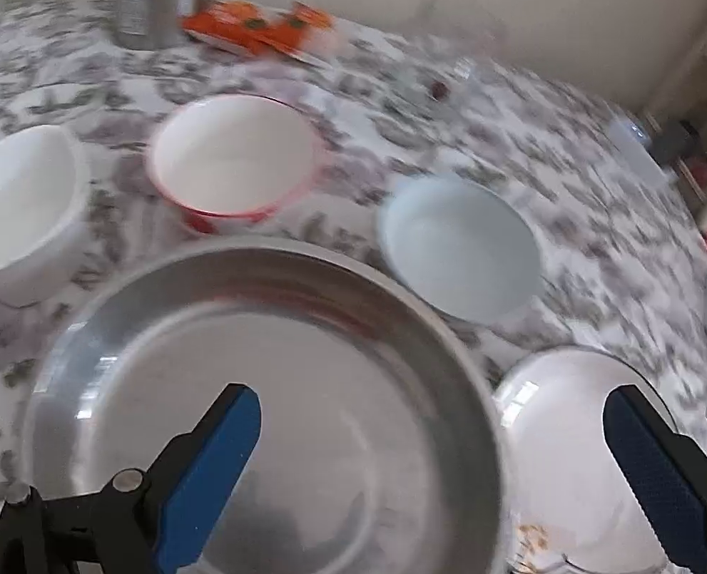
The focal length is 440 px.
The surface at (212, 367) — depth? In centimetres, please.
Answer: around 22.0 centimetres
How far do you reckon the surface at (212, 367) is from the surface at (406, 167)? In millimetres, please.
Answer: around 239 millimetres
